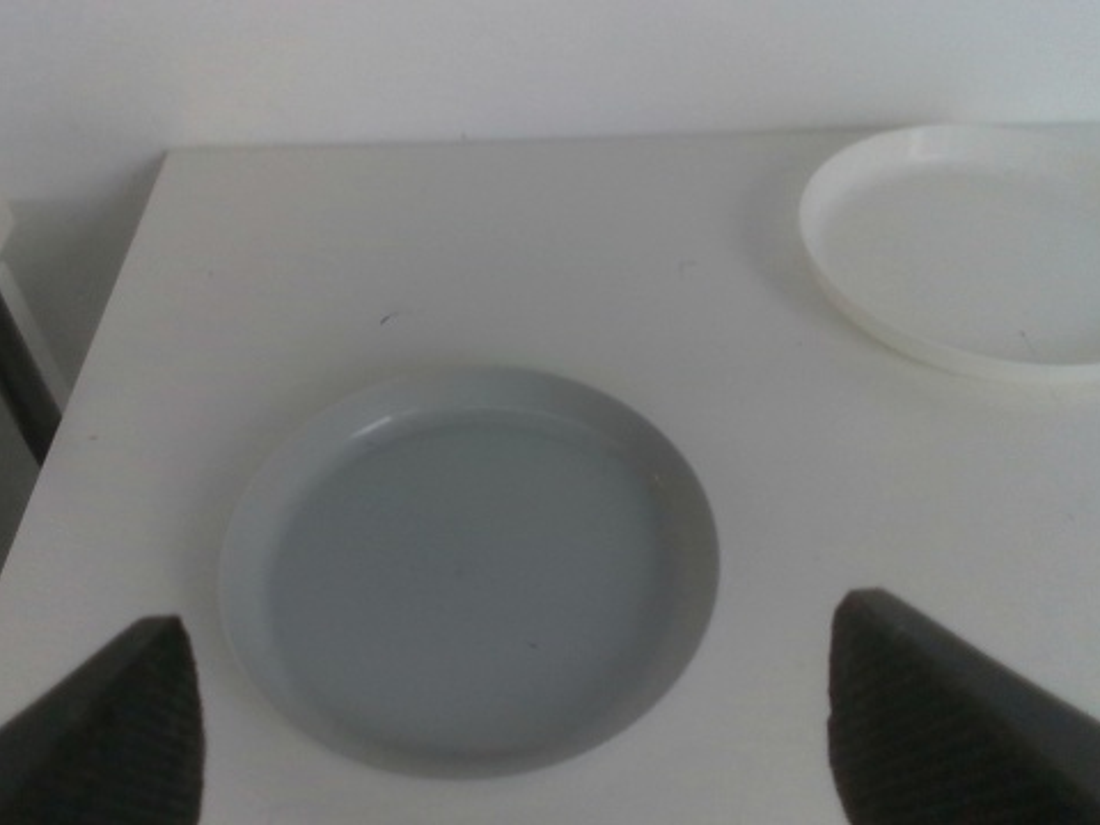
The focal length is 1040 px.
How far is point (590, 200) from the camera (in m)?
0.575
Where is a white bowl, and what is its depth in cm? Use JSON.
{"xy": [1007, 248], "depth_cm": 53.3}
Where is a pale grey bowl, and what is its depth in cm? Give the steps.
Pixel: (470, 569)
Edges: (221, 571), (718, 571)
Size in the image = 718 - 221 = 497 px
Actual size: about 19.0 cm
Depth = focal length * actual size / size in the image = 1040 * 19.0 / 497 = 39.8 cm
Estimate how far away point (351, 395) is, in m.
0.456
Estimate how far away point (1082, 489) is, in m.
0.427
